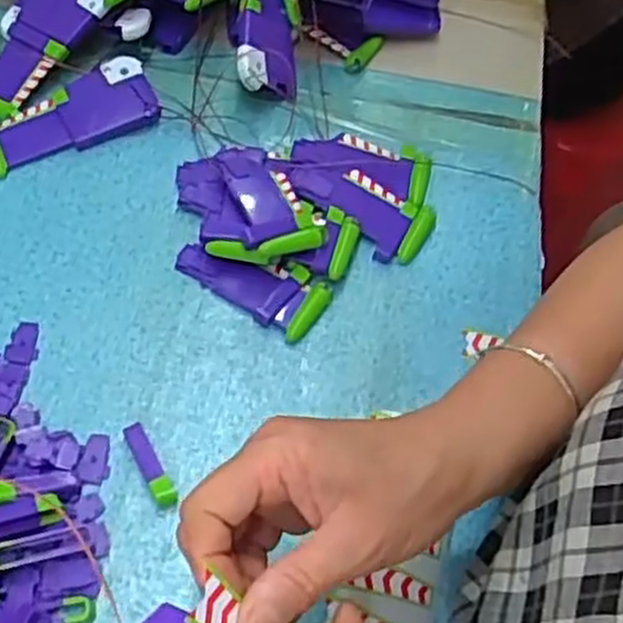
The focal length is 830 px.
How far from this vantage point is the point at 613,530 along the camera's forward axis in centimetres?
29.5

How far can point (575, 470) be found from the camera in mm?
325

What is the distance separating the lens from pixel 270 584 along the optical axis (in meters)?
0.304

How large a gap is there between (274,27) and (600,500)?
1.300 feet

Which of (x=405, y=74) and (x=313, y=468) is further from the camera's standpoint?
(x=405, y=74)

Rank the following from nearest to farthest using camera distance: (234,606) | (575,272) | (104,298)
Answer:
(234,606), (575,272), (104,298)

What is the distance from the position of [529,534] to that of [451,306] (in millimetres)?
182

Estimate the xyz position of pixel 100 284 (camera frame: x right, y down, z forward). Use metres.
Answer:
(-0.125, -0.016, 0.487)

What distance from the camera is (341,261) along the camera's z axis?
0.493 meters

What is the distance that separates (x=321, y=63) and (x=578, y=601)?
1.388ft

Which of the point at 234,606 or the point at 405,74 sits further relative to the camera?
the point at 405,74

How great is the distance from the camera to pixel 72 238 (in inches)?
19.85

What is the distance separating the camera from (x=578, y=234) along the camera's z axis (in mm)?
1067

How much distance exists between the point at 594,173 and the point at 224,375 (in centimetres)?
70.4

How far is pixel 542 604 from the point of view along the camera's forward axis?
0.316 meters

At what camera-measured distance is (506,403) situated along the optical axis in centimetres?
36.2

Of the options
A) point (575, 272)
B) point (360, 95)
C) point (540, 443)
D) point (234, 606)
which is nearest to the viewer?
point (234, 606)

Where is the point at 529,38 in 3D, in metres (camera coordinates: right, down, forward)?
(0.166, -0.208, 0.633)

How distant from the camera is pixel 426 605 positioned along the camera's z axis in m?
0.408

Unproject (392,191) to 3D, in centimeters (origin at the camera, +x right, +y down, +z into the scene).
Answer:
(5.1, -7.7, 53.0)

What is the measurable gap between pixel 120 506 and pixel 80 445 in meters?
0.038

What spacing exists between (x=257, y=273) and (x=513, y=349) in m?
0.168

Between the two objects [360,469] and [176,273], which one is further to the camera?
[176,273]
